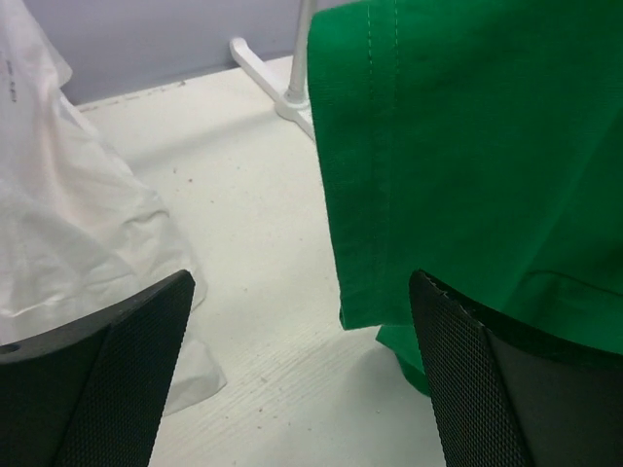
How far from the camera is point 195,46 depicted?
657 mm

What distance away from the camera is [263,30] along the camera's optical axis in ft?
2.371

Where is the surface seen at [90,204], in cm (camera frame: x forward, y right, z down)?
(38.1, -23.0, -3.2)

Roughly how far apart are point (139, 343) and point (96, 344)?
1.9 cm

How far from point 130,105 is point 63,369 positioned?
0.610 metres

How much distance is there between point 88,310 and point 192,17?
56.2 cm

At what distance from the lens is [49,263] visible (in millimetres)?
206

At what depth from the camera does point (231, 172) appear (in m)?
0.548

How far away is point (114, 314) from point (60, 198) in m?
0.353

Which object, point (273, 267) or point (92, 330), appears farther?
point (273, 267)

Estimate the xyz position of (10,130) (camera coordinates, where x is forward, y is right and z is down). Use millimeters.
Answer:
(277, -227, -78)

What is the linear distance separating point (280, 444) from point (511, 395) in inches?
13.51

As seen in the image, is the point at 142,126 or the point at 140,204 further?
the point at 142,126

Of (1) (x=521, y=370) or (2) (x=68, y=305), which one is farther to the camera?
(2) (x=68, y=305)

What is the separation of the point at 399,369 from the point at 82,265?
0.339 m

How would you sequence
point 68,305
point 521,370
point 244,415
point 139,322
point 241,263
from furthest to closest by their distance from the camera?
point 241,263 → point 244,415 → point 68,305 → point 139,322 → point 521,370

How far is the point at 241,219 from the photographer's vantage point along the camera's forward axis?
19.91 inches

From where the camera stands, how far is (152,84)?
2.110 ft

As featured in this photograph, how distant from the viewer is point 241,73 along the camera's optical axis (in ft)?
2.253

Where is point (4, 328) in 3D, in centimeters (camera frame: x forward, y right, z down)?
(20.2, -16.9, 4.9)

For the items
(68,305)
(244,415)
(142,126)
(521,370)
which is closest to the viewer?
(521,370)

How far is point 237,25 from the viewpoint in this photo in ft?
2.231

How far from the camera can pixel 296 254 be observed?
0.492 meters
